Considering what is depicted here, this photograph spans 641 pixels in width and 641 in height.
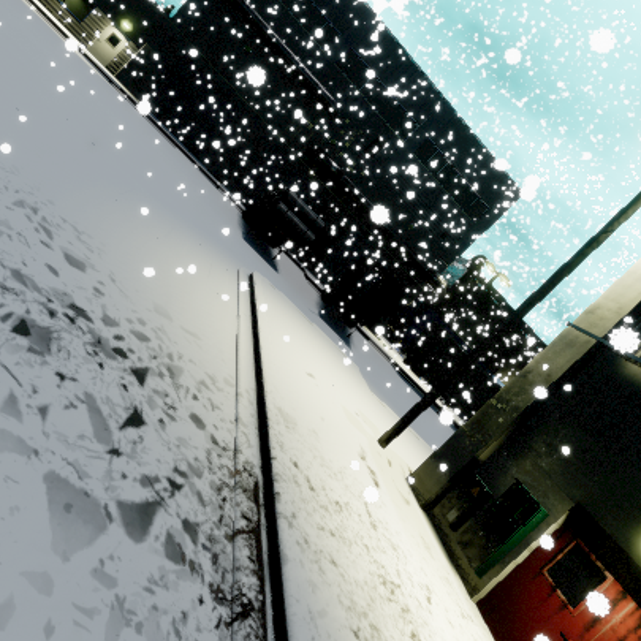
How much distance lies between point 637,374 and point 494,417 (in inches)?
109

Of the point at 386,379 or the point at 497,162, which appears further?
the point at 386,379

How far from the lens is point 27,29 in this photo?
1862cm

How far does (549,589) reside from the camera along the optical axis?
8.36 m

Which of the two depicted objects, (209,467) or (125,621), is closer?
(125,621)

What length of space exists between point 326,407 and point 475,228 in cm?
2922

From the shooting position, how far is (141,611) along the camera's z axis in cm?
374

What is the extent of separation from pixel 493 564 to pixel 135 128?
21.0 metres

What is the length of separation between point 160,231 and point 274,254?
1670cm

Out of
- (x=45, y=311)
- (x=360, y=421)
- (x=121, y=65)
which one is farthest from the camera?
(x=121, y=65)

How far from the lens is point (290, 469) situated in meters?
6.81

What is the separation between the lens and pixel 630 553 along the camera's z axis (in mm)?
7738

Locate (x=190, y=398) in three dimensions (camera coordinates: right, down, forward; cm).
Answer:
(-169, 95, 671)

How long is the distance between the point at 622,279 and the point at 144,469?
10.3 meters

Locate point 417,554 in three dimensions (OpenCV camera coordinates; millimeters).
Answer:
(1484, 3569, 8539)

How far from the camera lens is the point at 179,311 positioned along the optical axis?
346 inches

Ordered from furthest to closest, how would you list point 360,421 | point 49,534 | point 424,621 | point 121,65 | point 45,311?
1. point 121,65
2. point 360,421
3. point 424,621
4. point 45,311
5. point 49,534

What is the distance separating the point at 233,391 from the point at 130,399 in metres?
2.66

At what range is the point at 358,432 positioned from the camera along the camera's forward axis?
37.5ft

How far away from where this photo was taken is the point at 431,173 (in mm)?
34913

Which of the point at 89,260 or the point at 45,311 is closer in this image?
the point at 45,311

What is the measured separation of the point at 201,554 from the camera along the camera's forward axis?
4.68 meters

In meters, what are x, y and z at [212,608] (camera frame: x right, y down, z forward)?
(-0.86, 2.23, 4.35)
